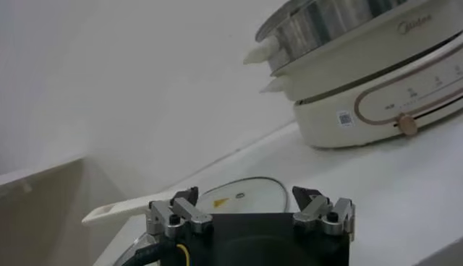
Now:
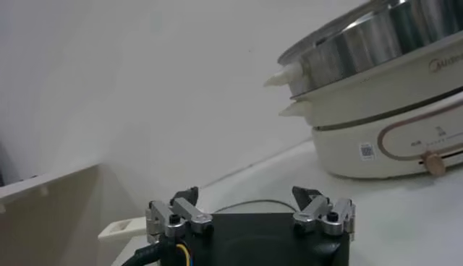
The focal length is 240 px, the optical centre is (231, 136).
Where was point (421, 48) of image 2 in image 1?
[390, 11]
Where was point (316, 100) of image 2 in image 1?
[294, 73]
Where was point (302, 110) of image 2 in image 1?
[281, 84]
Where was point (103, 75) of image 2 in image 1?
[81, 66]
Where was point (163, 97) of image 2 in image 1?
[145, 85]
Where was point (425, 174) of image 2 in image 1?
[400, 136]
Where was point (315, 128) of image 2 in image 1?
[296, 103]
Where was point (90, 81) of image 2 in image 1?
[68, 72]
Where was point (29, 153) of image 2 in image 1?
[8, 151]
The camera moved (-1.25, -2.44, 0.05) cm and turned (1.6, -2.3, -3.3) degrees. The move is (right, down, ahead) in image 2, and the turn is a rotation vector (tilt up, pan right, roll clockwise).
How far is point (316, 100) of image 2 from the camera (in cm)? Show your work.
Match in image 1: (294, 73)
Lens distortion: small
Corrected for the turn = (294, 73) rotated by (-1.6, 2.3, 3.3) degrees = (307, 83)
Parallax in y = 83 - 100 = -17 px
Pixels from centre = 83 - 136 = -53 px
Depth = (focal length * move down - pixels from centre * move ahead) / parallax = (240 * (-2.44) - (-53) * 0.05) / (-17) = (-585.6 - (-2.65)) / (-17) = -582.95 / (-17) = 34.3 cm
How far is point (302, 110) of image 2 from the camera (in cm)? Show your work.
Match in image 1: (281, 84)
Lens distortion: small
Corrected for the turn = (281, 84) rotated by (-1.6, 2.3, 3.3) degrees = (294, 94)
Parallax in y = 94 - 110 = -16 px
Pixels from centre = 94 - 136 = -42 px
Depth = (focal length * move down - pixels from centre * move ahead) / parallax = (240 * (-2.44) - (-42) * 0.05) / (-16) = (-585.6 - (-2.1)) / (-16) = -583.5 / (-16) = 36.5 cm
